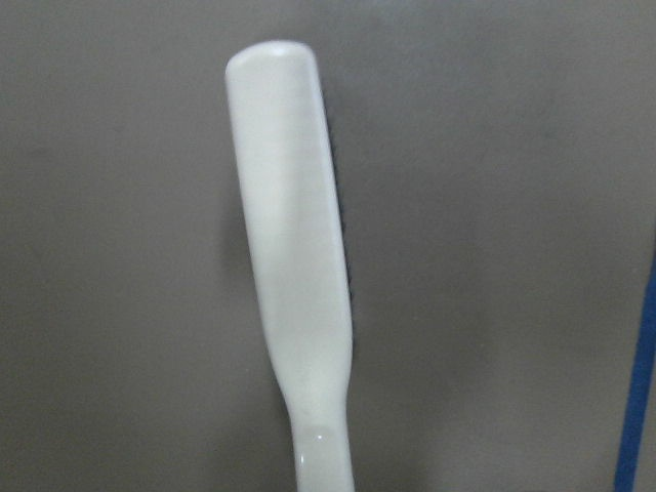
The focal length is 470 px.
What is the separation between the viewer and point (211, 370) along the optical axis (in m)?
0.26

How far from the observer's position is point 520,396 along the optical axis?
0.811 ft

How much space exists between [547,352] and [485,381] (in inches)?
1.39

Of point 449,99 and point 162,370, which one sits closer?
point 449,99

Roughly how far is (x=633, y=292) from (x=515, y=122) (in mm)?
105

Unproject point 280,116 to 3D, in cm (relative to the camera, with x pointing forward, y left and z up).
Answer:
(20.5, 2.1, 5.6)

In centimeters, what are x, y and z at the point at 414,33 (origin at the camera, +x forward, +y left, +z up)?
(23.8, -4.3, 10.6)

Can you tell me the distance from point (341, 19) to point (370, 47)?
0.067ft

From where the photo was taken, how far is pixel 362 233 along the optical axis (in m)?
0.25

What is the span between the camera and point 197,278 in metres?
0.26

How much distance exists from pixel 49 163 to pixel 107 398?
13.6cm

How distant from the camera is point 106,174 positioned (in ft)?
0.85

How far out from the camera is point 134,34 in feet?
0.83

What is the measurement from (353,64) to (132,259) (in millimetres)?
158

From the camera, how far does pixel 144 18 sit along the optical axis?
0.822 feet

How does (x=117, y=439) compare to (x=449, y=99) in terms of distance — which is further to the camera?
(x=117, y=439)

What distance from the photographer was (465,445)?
25.2 centimetres

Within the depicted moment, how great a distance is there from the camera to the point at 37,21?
0.26 m

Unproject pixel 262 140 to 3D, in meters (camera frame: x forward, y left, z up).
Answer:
(0.206, 0.029, 0.045)

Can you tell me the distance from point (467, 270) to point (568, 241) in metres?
0.05
